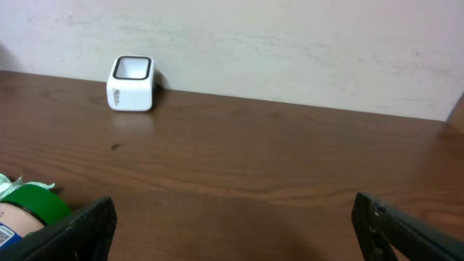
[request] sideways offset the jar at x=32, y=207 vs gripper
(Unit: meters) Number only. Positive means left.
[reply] 0.175
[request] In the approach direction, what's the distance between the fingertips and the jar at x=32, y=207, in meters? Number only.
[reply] 0.086
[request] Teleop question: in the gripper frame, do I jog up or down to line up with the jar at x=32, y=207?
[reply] down
